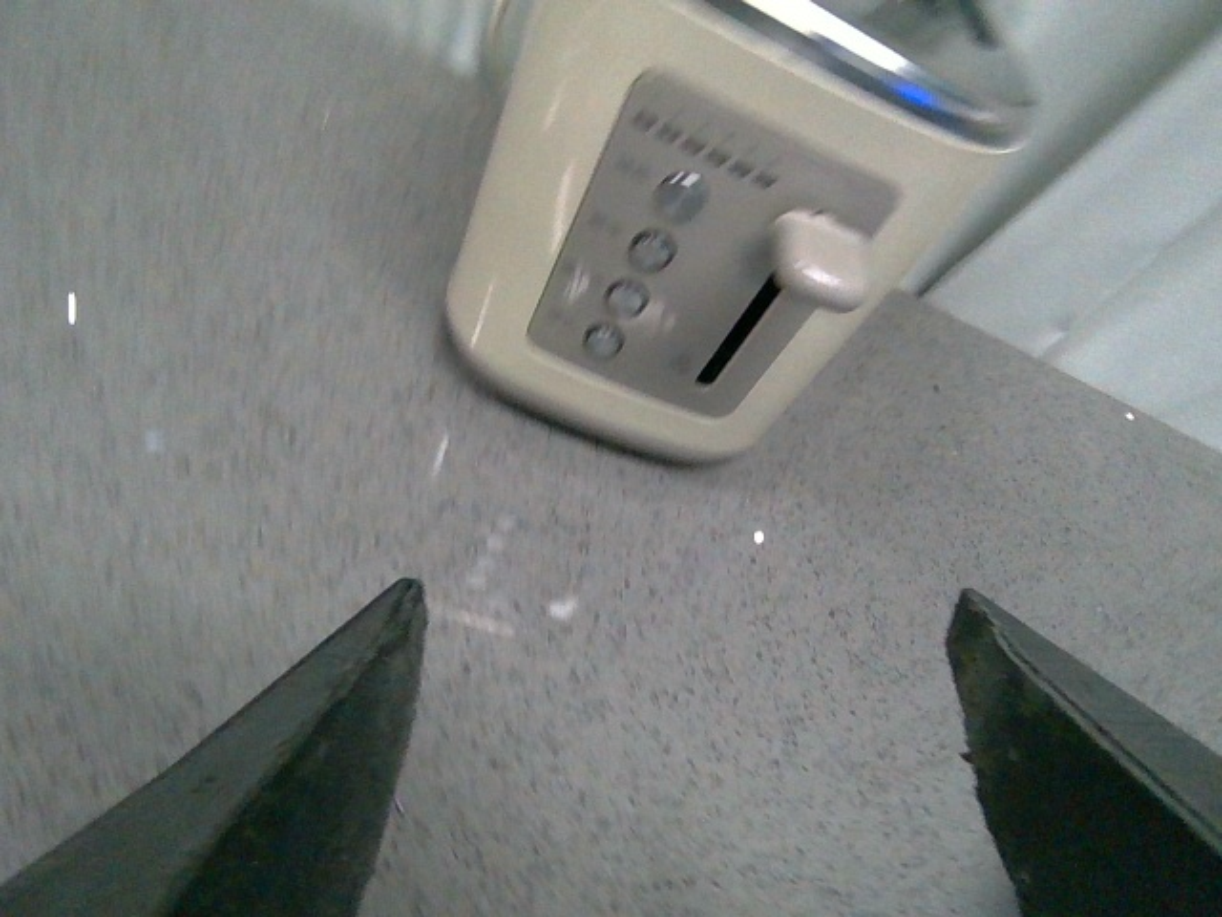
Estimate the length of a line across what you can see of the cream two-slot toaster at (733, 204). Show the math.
Physical span ≈ 13.8 cm
Opposite edges: (496, 134), (915, 259)
Span in the image = √((915 - 496)² + (259 - 134)²) = 437 px
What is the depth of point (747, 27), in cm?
18.8
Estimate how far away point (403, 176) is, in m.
0.389
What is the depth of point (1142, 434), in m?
0.540
